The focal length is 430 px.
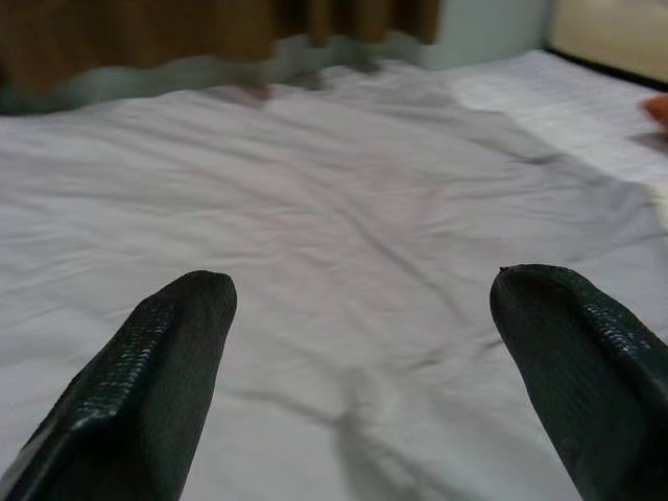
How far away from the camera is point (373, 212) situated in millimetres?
593

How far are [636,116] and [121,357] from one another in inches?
40.97

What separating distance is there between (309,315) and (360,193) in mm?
250

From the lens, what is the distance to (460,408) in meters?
0.323

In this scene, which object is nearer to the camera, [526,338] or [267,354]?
[526,338]

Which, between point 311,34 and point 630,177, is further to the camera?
point 311,34

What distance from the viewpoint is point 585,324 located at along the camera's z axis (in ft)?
0.228

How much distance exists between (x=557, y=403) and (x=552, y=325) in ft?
0.048

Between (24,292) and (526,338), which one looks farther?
(24,292)

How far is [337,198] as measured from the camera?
621 mm

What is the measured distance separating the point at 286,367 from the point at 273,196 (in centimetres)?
30.3

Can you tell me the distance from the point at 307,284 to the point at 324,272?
0.089 feet

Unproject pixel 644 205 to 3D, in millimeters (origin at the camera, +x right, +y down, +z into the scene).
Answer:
(406, -58, 556)

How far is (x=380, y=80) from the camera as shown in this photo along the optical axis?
37.08 inches

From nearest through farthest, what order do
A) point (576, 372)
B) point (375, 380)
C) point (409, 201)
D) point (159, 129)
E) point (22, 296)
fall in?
point (576, 372)
point (375, 380)
point (22, 296)
point (409, 201)
point (159, 129)

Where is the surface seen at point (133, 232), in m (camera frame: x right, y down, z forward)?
(-0.274, -0.023, 0.560)

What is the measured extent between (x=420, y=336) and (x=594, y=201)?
0.352m

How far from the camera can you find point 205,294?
0.085 metres

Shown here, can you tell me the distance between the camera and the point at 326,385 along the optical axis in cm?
37.8

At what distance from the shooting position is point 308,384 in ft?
1.249

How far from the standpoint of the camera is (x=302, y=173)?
2.236ft

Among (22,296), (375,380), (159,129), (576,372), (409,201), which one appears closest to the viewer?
(576,372)

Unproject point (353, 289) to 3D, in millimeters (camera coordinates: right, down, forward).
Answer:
(17, 45, 475)
